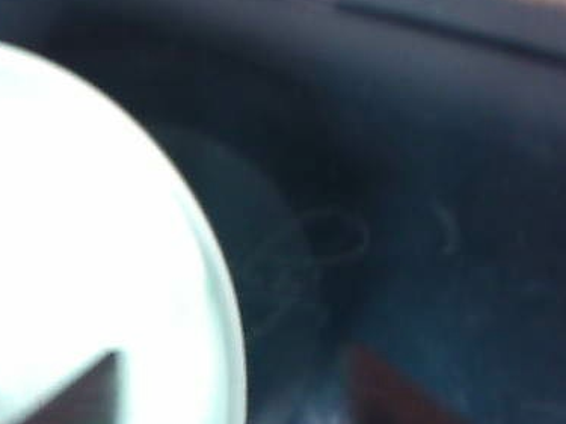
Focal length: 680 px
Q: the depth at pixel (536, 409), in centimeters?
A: 15.6 cm
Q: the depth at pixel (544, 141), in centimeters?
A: 15.8 cm
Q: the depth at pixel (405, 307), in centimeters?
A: 16.1 cm
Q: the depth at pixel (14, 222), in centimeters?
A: 16.4 cm
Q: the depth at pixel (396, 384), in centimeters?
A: 10.6 cm
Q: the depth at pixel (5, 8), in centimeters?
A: 17.6 cm
